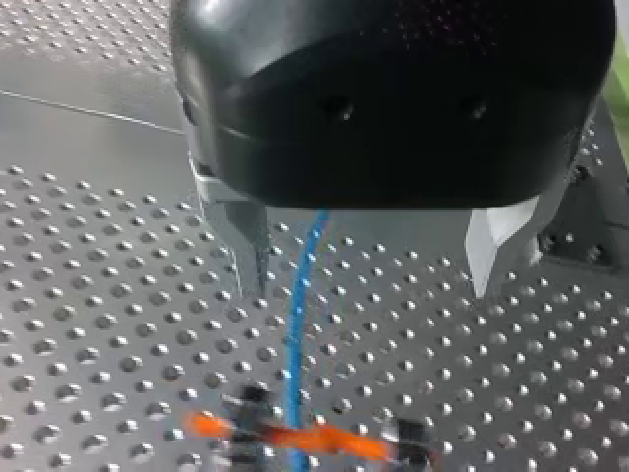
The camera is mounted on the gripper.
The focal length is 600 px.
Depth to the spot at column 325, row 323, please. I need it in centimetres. 31.0 cm
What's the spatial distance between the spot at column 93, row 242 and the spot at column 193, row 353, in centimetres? 9.0 cm
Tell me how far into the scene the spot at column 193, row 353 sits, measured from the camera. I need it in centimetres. 28.7 cm
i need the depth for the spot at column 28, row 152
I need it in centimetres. 37.0 cm
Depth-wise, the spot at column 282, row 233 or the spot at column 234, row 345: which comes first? the spot at column 234, row 345
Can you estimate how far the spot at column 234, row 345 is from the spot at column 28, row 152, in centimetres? 18.6 cm
